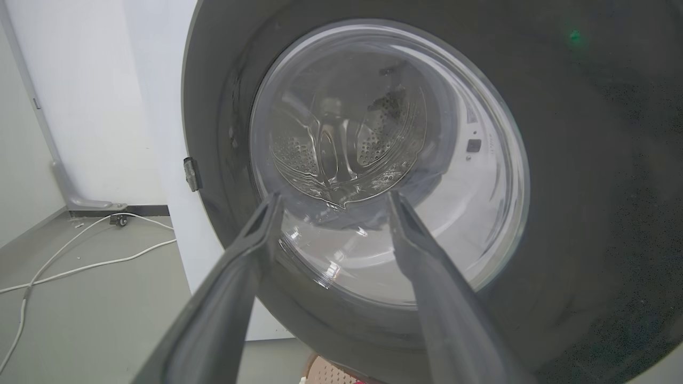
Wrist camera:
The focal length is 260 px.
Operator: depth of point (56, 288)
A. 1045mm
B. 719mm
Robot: B
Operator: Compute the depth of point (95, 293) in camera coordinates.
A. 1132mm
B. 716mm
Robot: B
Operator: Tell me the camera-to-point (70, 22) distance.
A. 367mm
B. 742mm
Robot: B
